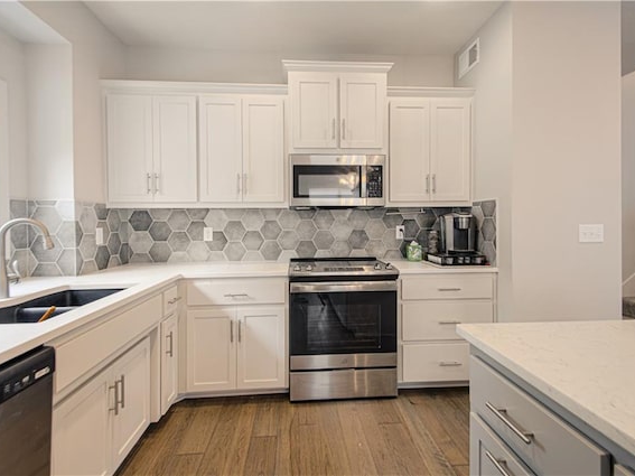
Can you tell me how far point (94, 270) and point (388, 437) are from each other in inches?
89.0

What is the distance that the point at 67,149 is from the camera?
2391 mm

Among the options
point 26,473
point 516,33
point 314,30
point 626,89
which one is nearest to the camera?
point 26,473

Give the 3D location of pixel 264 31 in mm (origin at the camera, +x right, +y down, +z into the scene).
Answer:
(-409, -1609, 2839)

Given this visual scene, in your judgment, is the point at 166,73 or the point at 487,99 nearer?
the point at 487,99

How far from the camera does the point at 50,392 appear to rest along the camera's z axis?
1.20m

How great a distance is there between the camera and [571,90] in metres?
2.38

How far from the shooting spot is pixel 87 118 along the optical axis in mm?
2568

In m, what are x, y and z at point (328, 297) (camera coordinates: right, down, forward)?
(0.08, 0.42, 2.54)

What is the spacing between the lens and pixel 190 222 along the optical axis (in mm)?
3143

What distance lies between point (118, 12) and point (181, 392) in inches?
106

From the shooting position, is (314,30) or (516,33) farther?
(314,30)

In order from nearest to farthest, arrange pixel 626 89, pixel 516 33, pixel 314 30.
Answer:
pixel 516 33 < pixel 314 30 < pixel 626 89

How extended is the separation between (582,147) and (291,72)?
6.93 ft

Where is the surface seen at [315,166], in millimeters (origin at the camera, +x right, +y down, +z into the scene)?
(-15, -548, 2768)

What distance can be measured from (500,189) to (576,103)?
0.73 m

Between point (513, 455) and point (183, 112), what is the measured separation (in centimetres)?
287

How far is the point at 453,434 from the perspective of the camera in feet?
6.98

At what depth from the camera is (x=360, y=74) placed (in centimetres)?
275

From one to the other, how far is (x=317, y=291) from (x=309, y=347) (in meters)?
0.40

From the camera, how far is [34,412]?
112 centimetres

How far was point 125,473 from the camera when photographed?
1.85 m
